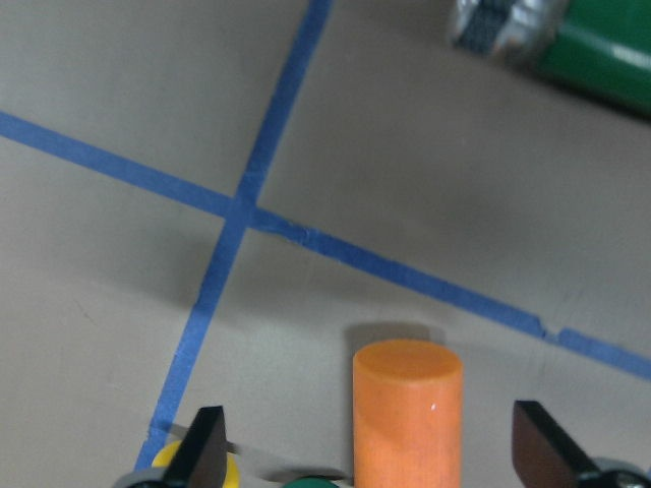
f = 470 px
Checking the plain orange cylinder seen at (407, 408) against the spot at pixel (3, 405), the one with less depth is the plain orange cylinder seen at (407, 408).
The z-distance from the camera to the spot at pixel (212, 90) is 205 millimeters.
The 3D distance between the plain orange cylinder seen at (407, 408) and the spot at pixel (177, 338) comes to 110 millimeters.
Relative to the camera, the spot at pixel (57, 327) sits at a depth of 220 millimeters.
